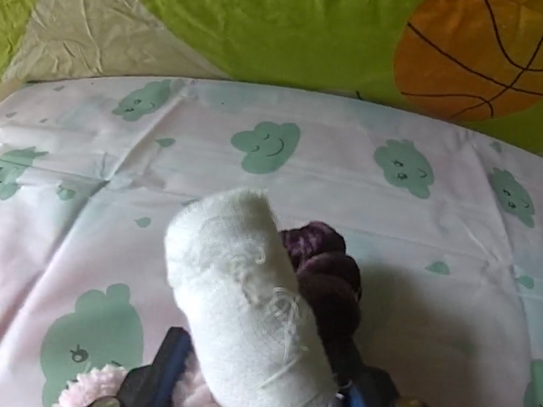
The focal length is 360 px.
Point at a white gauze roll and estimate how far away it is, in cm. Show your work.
Position in the image: (259, 350)
Edge pixels: (199, 361), (314, 320)
Size in pixels = √((314 - 199)² + (361 - 320)²) = 122 px
Physical size ≈ 3.1 cm
Distance = focal length · physical size / size in pixels = 360 · 3.1 / 122 = 9.1 cm
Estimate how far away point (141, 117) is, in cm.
26.0
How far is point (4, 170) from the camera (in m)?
0.21
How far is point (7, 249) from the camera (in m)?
0.17
